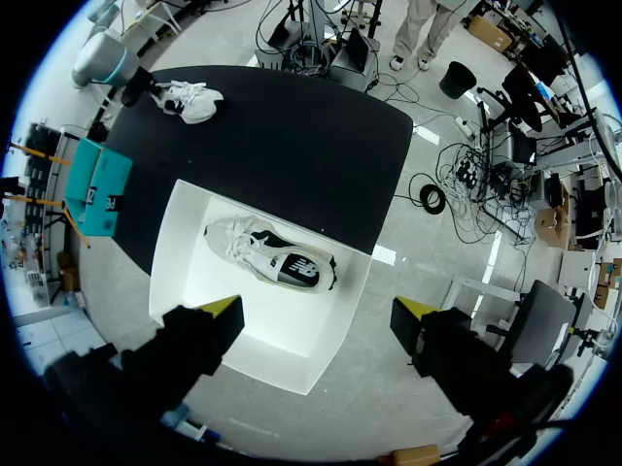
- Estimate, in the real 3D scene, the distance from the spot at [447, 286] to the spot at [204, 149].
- 153.8 centimetres
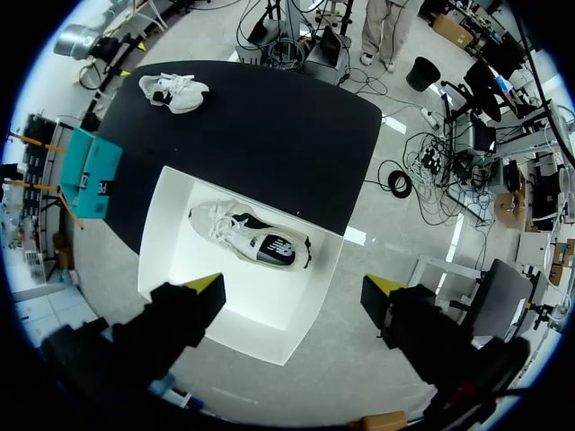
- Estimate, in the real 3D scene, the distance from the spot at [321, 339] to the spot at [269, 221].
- 123.2 centimetres
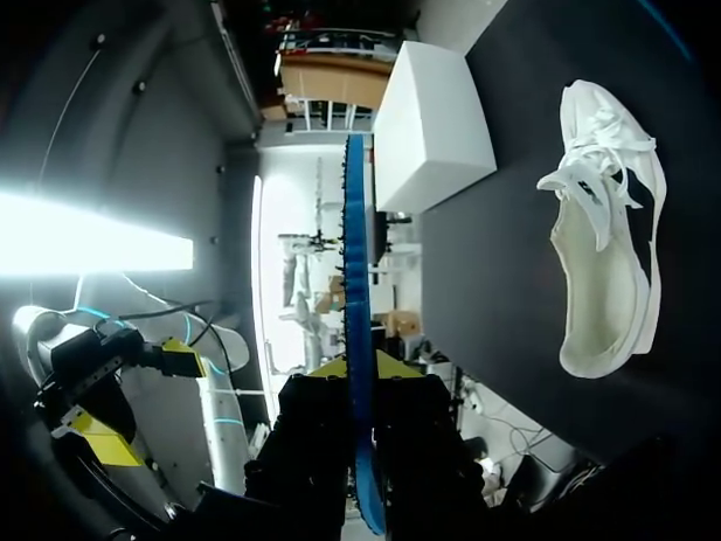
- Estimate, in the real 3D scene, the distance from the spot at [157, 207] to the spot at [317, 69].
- 264.7 centimetres
